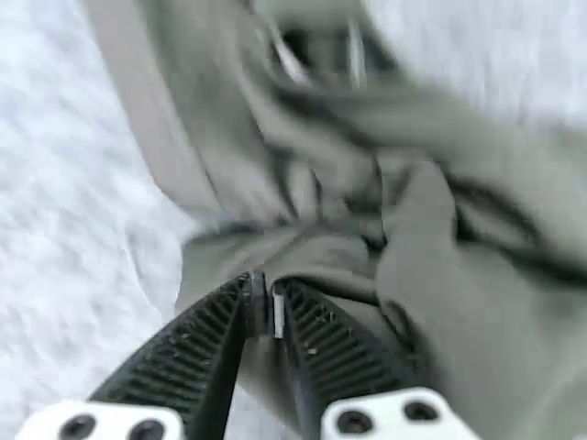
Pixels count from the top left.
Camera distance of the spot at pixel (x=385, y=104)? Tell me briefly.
Maybe 15.5 cm.

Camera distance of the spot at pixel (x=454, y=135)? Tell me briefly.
Maybe 15.5 cm.

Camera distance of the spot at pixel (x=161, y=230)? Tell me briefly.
Maybe 15.8 cm.

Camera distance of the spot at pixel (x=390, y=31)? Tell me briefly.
Maybe 16.7 cm.

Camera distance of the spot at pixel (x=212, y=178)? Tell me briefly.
Maybe 15.2 cm.

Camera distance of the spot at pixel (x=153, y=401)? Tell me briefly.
Maybe 7.9 cm.

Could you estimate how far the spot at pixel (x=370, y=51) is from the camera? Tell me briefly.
16.0 cm, roughly.

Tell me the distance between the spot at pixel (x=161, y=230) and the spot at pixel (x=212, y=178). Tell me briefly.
Somewhere around 2.8 cm.

